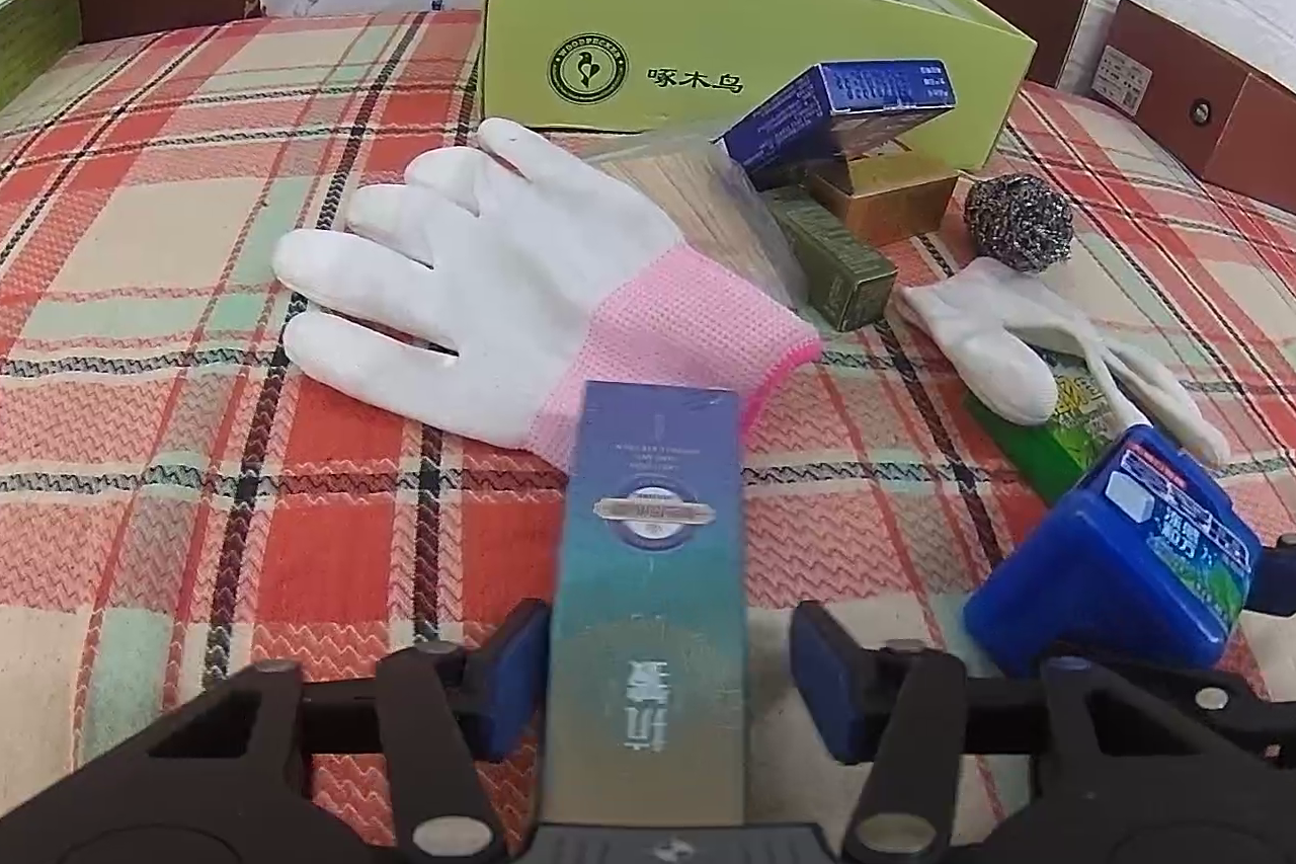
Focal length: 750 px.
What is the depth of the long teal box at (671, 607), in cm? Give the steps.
Actual size ≈ 3.5 cm
Endpoints: (554, 601), (746, 611)
Apparent size = sqrt((746 - 554)^2 + (611 - 601)^2) = 192 px
Depth = focal length * actual size / apparent size = 750 * 3.5 / 192 = 13.7 cm
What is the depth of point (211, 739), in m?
0.074
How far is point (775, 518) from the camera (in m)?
0.194
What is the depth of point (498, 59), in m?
0.294
